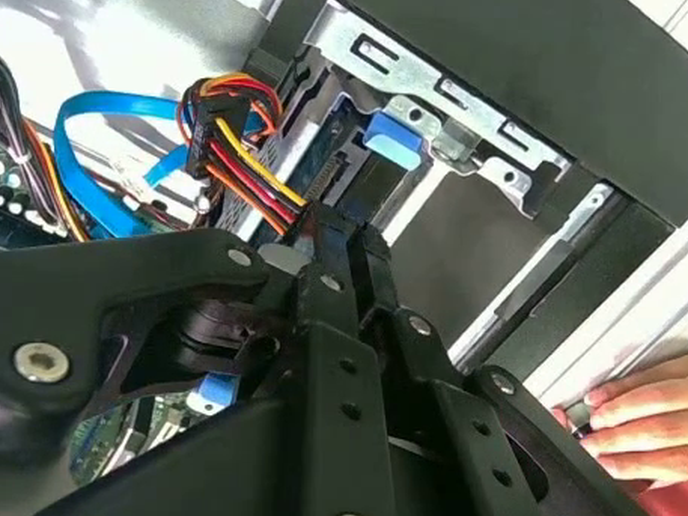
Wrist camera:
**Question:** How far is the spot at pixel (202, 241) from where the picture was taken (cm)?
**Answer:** 11.2 cm

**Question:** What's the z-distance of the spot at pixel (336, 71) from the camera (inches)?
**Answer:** 7.2 in

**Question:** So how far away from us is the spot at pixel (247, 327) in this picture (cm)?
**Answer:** 11.5 cm

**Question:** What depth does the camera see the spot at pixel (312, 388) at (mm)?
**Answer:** 85 mm

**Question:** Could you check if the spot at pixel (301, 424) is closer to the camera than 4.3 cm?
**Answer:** no

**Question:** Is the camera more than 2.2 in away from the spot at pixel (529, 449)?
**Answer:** yes

